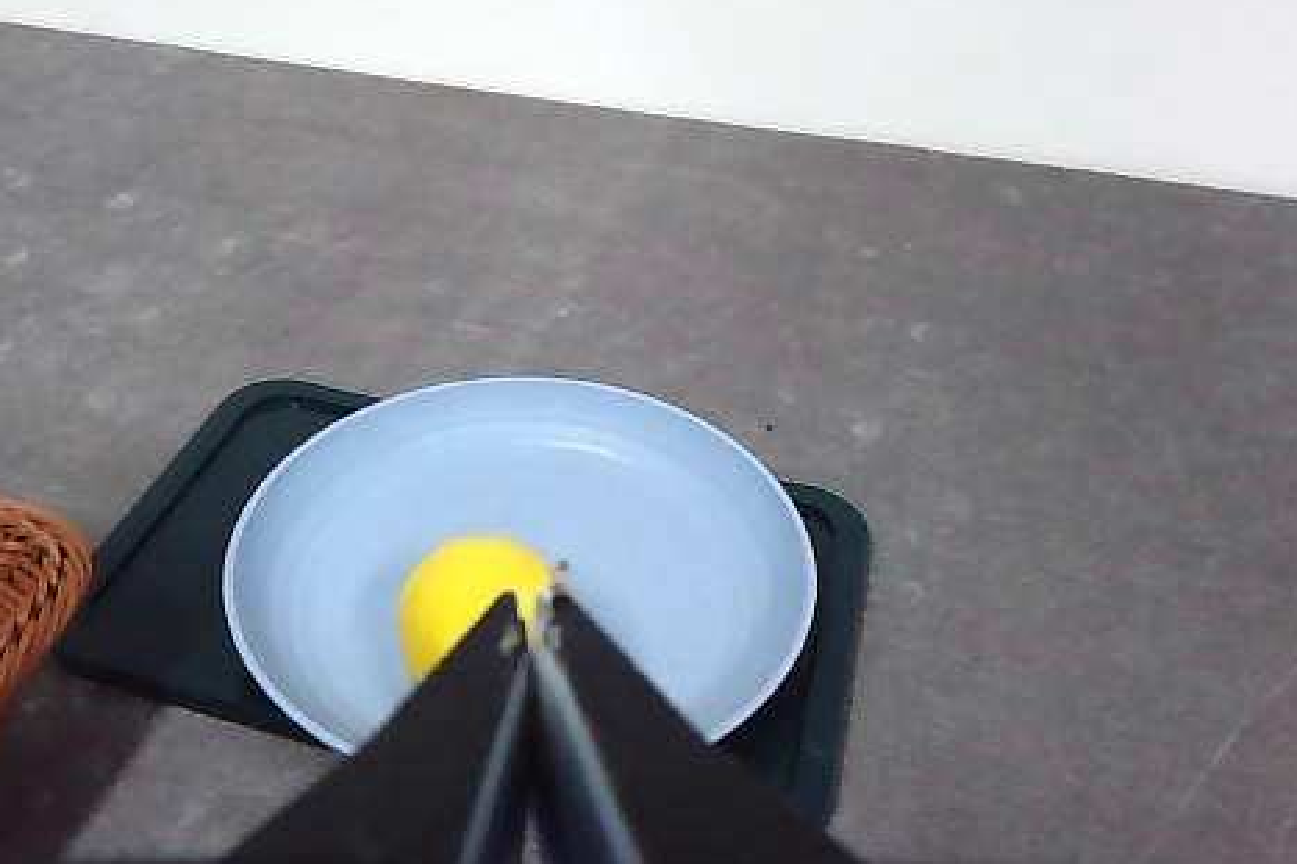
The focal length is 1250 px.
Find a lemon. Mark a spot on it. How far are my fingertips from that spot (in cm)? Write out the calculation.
Where the fingertips would meet: at (543, 683), depth: about 12.3 cm
Lemon: at (451, 587), depth: about 37.9 cm
Forward = object depth - fingertip depth = 37.9 - 12.3 = 25.6 cm
Right of the fingertips: about -2.6 cm
Down from the fingertips: about 3.3 cm
Straight-line distance = sqrt(forward^2 + right^2 + down^2) = sqrt(25.6^2 + (-2.6)^2 + 3.3^2) = 25.9 cm
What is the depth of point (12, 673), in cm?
34.9
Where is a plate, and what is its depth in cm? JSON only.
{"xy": [687, 551], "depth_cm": 45.5}
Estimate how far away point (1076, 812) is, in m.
0.384
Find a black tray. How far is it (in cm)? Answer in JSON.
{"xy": [151, 629], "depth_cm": 43.1}
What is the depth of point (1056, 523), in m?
0.488
